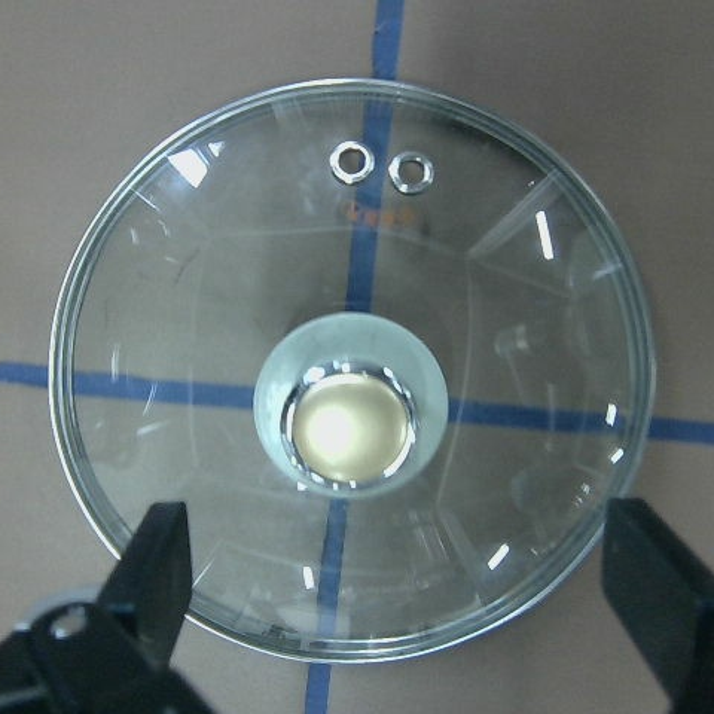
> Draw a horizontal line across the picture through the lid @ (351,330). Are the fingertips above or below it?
below
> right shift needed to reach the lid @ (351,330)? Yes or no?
no
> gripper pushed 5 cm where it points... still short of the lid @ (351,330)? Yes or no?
yes
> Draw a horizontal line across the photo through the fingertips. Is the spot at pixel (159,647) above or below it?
below
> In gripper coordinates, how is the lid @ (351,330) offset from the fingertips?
1.1 cm to the left, 2.9 cm up, 8.9 cm forward
